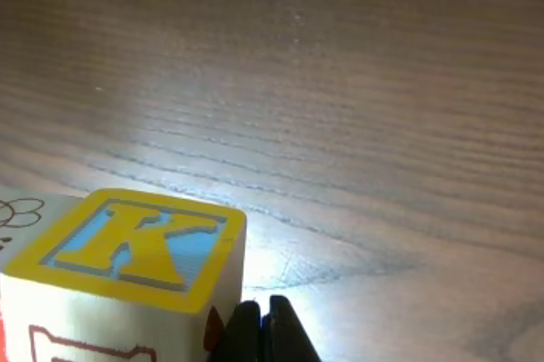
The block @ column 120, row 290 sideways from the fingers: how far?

Estimate: 2.0 cm left.

